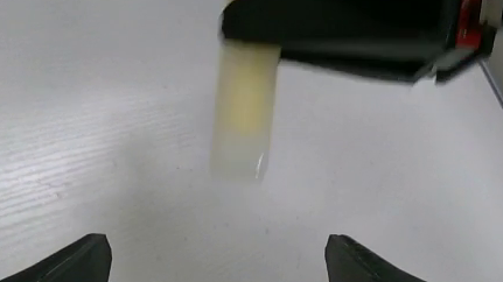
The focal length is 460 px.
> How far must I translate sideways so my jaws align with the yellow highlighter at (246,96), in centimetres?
right by 1.1
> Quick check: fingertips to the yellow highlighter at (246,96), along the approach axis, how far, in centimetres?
6.1
